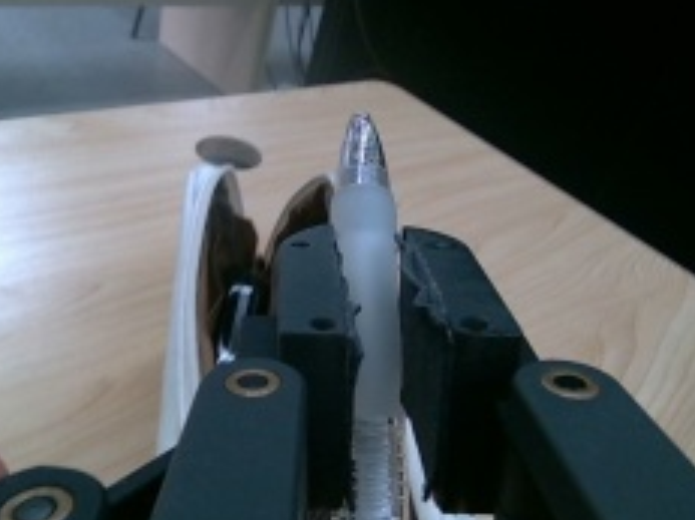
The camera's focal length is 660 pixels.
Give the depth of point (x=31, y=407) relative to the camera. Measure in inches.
around 10.3 inches
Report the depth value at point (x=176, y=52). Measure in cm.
around 215.5 centimetres
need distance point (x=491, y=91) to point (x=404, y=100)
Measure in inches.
around 23.6 inches
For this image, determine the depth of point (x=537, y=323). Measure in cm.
around 40.6 centimetres
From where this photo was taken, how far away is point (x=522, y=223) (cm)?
around 50.2 centimetres
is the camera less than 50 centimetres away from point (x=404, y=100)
nope
